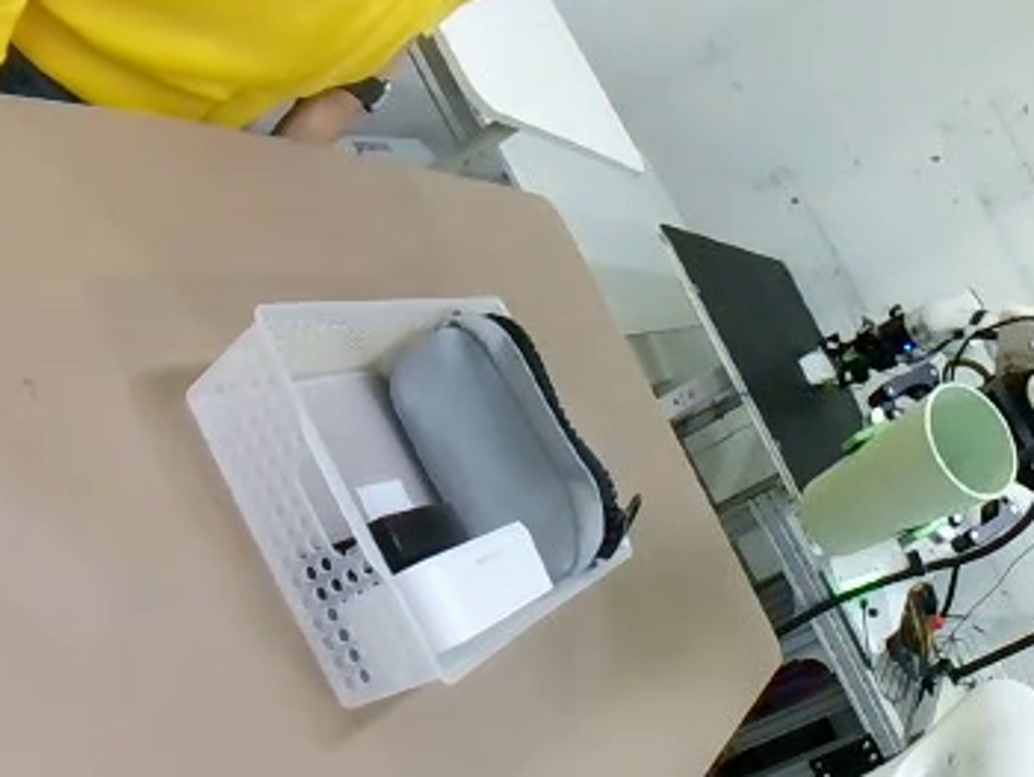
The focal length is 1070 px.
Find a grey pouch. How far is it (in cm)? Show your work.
Position in the image: (497, 444)
Edge pixels: (435, 333), (575, 572)
Size in the image = sqrt((575 - 435)^2 + (572 - 333)^2) = 277 px
Physical size ≈ 18.2 cm
Depth = focal length * physical size / size in the image = 1070 * 18.2 / 277 = 70.3 cm
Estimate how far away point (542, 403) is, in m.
0.69
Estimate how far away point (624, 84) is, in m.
2.93
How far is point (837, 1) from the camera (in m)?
2.71
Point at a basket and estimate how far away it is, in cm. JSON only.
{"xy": [293, 412], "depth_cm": 51.1}
